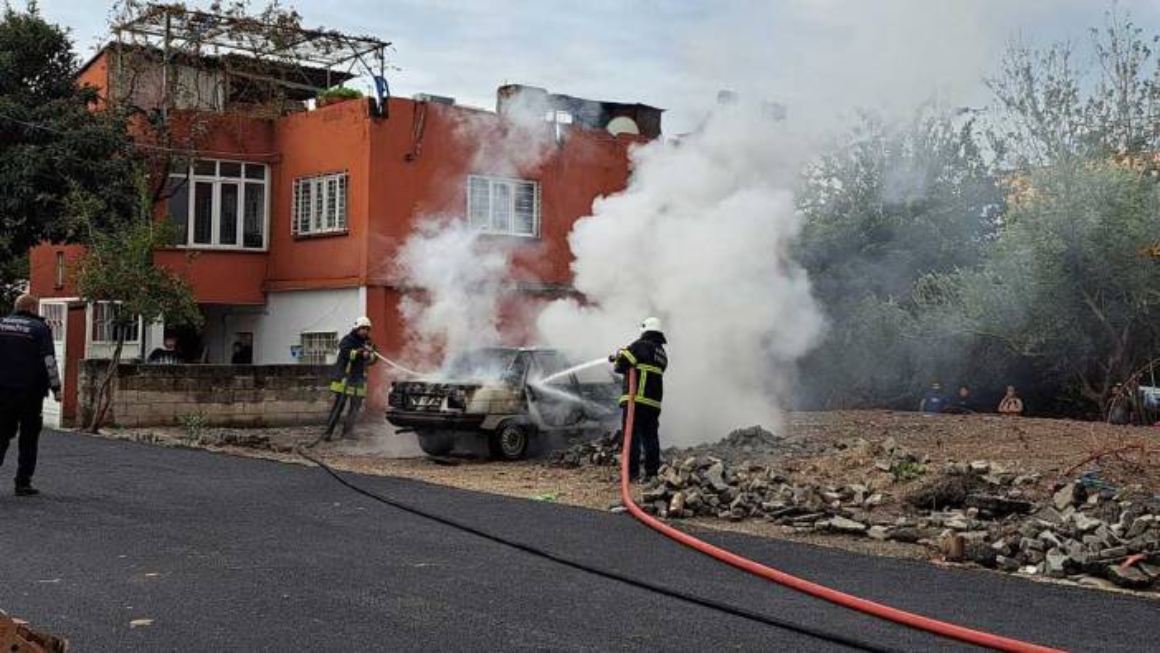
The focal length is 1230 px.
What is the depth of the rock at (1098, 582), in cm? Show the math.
Endpoints: (1077, 579), (1120, 588)
True size ≈ 31.2 cm
Size in the image = sqrt((1120 - 1077)^2 + (588 - 579)^2) = 44 px
Depth = focal length * true size / size in the image = 1230 * 31.2 / 44 = 872.2 cm
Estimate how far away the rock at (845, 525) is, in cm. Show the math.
Endpoints: (828, 521), (866, 528)
True size ≈ 33.3 cm
Size in the image = sqrt((866 - 828)^2 + (528 - 521)^2) = 39 px
Depth = focal length * true size / size in the image = 1230 * 33.3 / 39 = 1050.2 cm
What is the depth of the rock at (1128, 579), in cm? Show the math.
Endpoints: (1107, 575), (1155, 580)
True size ≈ 34.2 cm
Size in the image = sqrt((1155 - 1107)^2 + (580 - 575)^2) = 48 px
Depth = focal length * true size / size in the image = 1230 * 34.2 / 48 = 876.4 cm
